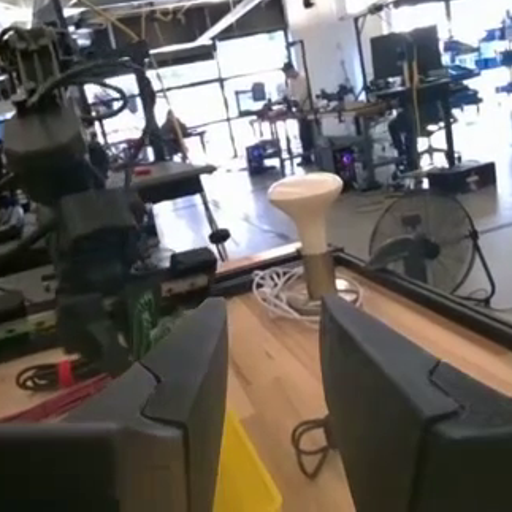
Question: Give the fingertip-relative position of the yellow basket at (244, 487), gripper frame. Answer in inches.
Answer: left 0.0 inches, down 7.9 inches and forward 5.6 inches

